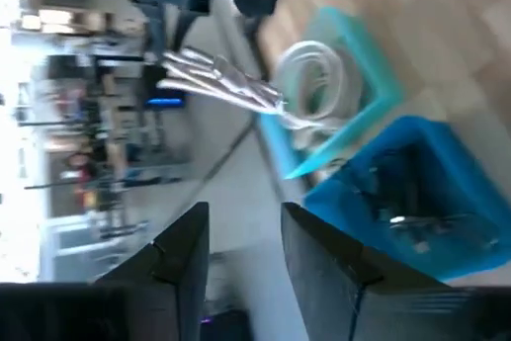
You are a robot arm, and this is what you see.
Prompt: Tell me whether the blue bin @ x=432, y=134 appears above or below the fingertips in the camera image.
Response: Above.

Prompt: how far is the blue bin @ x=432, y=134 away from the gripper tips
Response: About 35.7 cm.

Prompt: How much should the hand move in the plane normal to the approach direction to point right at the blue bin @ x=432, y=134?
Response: Right by 23.9 cm / down by 3.6 cm.

